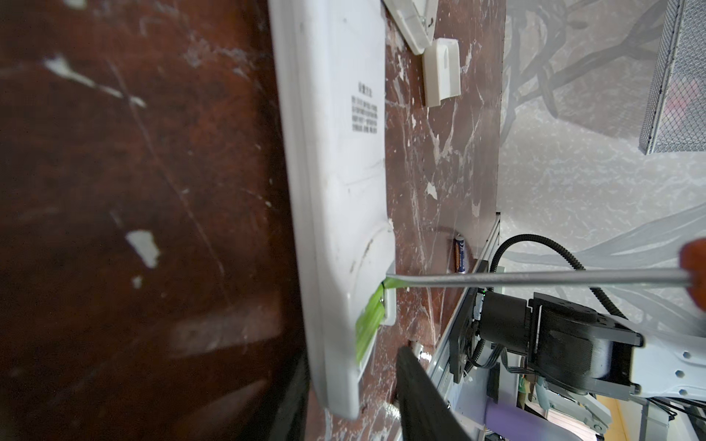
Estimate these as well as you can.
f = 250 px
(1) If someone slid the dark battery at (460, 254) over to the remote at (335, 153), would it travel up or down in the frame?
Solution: up
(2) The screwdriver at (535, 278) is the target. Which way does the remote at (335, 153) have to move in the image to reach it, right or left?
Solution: right
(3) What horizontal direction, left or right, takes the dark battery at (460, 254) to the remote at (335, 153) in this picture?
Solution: left
